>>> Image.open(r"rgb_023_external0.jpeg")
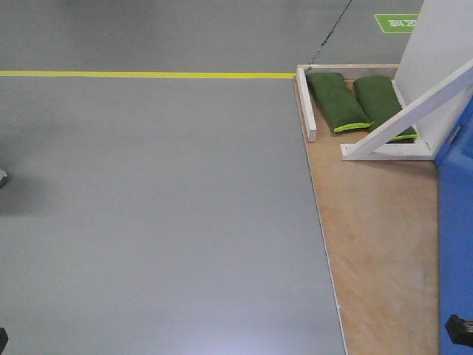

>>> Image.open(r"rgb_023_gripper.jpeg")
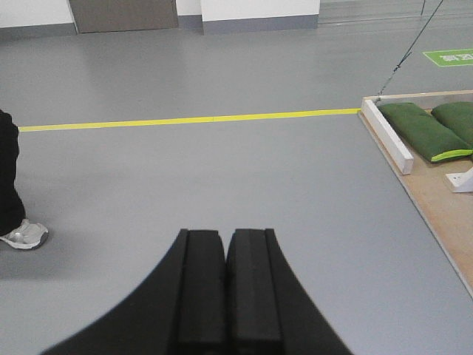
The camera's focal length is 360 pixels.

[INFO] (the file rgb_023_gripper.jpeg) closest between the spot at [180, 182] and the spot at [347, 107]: spot at [180, 182]
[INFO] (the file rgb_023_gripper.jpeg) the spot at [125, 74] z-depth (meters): 2.58
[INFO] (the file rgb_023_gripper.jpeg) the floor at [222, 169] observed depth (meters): 1.60
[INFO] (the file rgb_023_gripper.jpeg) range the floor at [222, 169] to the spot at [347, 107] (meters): 0.83
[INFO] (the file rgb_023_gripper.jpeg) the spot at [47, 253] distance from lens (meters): 1.29
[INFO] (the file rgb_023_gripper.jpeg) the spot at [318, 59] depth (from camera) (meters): 2.55
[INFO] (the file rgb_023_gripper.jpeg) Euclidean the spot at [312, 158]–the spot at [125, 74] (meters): 1.58
